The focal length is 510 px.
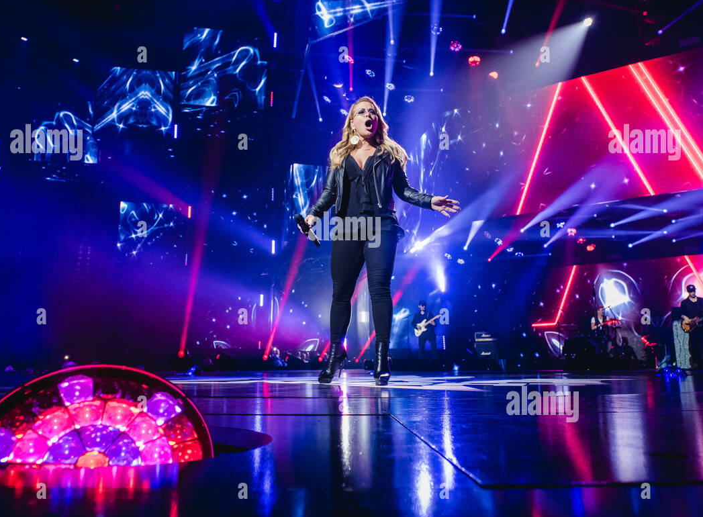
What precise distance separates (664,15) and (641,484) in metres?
8.78

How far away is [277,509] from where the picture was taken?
593 millimetres

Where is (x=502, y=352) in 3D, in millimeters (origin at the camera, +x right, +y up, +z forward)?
(3309, -2056, 11146)

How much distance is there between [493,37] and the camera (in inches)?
318

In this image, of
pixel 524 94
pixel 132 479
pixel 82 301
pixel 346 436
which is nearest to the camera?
pixel 132 479

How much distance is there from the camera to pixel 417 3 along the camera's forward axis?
707cm

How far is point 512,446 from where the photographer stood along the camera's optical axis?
1020mm

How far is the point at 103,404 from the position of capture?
1.14 metres

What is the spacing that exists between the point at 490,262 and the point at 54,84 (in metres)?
10.2

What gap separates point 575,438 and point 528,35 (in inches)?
326

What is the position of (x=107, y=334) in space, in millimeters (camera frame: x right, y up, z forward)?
(-4578, -1420, 9444)

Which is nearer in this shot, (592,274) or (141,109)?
(141,109)

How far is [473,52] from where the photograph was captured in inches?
335

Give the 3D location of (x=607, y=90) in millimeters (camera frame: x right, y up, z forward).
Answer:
(5412, 3557, 10824)

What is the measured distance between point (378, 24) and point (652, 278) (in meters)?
8.54

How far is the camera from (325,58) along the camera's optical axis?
8.14m

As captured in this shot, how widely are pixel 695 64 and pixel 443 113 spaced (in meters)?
4.89

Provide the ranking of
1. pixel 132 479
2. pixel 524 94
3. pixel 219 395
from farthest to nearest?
1. pixel 524 94
2. pixel 219 395
3. pixel 132 479

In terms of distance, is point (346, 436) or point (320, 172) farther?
point (320, 172)

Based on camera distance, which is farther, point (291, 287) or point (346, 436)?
point (291, 287)

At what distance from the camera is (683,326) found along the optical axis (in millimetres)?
8211

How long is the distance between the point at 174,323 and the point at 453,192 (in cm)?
673

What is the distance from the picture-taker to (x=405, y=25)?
7441 mm
